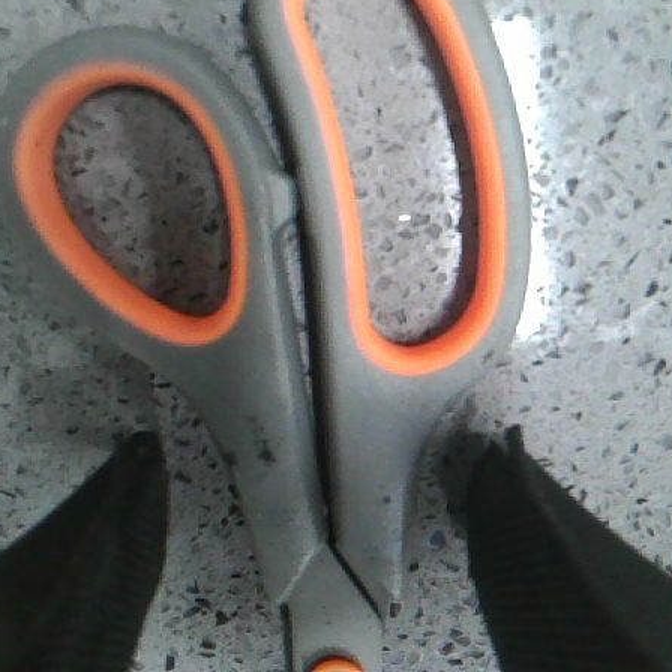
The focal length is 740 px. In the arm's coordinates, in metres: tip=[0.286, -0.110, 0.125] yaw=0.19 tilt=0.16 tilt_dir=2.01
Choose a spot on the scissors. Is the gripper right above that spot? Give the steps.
Scissors: at (327, 540)
Where the gripper would land: (324, 492)
Gap right in the image ~ 0.000 m
Gap up in the image ~ -0.008 m
Image right, in the arm's axes = (cos(yaw), sin(yaw)) = (cos(0.19), sin(0.19)) = (0.982, 0.189)
Image up, in the arm's axes = (-sin(yaw), cos(yaw)) = (-0.189, 0.982)
Move = gap right * image right + gap up * image up = 0.000 * (0.982, 0.189) + (-0.008) * (-0.189, 0.982) = (0.002, -0.008) m
Target = tip + move = (0.286, -0.110) + (0.002, -0.008) = (0.288, -0.118) m
Length of the move = sqrt(0.002**2 + (-0.008)**2) = 0.008 m
Lined up (within 0.02 m)? 0.008 < 0.02, so yes
